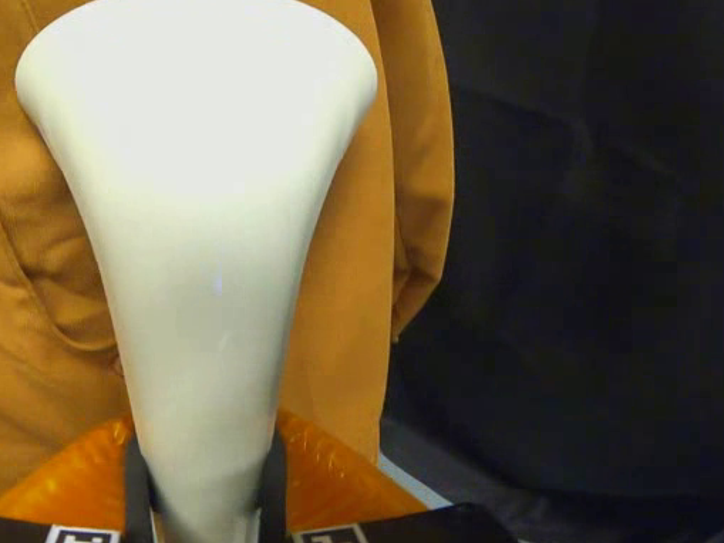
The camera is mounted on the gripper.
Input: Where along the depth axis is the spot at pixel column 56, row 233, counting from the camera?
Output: About 130 millimeters from the camera.
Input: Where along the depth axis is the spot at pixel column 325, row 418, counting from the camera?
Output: About 265 millimeters from the camera.
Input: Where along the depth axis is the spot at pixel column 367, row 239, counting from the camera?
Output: About 216 millimeters from the camera.
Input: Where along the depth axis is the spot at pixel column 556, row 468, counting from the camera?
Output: About 759 millimeters from the camera.
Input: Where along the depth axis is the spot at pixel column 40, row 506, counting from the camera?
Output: About 72 millimeters from the camera.
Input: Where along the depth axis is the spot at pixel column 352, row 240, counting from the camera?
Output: About 211 millimeters from the camera.
